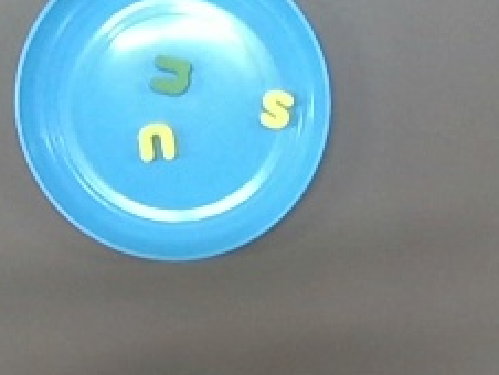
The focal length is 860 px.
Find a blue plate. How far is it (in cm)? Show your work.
Pixel: (115, 177)
Edge pixels: (16, 103), (330, 103)
Span in pixels = 330 - 16 = 314 px
Physical span ≈ 19.7 cm
Distance from the camera = focal length × physical span / span in pixels = 860 × 19.7 / 314 = 54.0 cm
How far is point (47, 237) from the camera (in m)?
0.573
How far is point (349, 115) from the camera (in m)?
0.560
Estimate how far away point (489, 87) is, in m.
0.557
